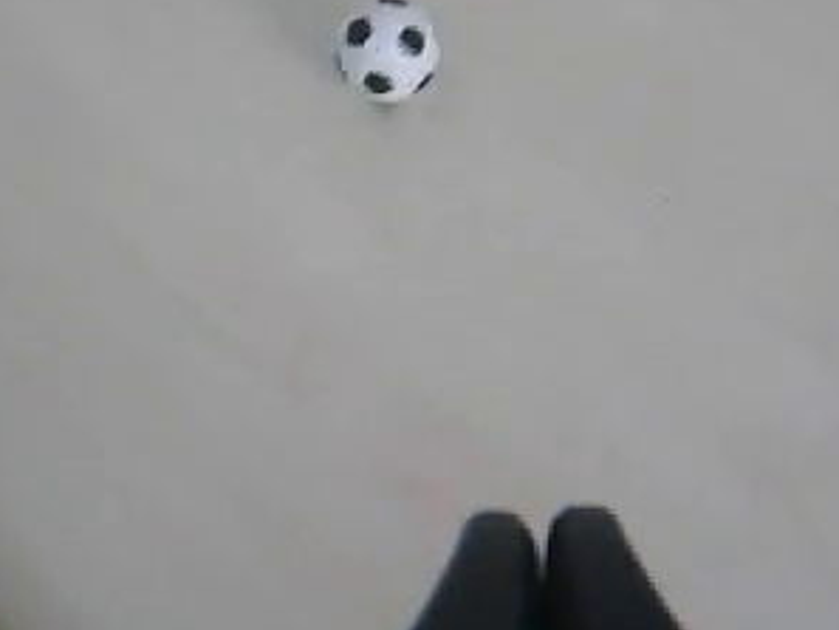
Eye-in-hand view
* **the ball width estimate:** 3.4 centimeters.
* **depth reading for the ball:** 46.6 centimeters.
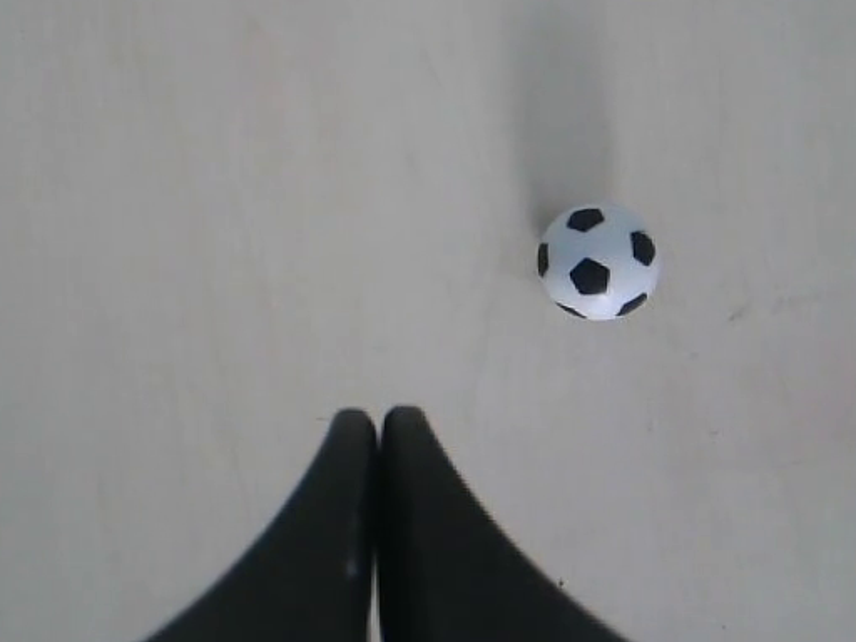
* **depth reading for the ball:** 23.6 centimeters.
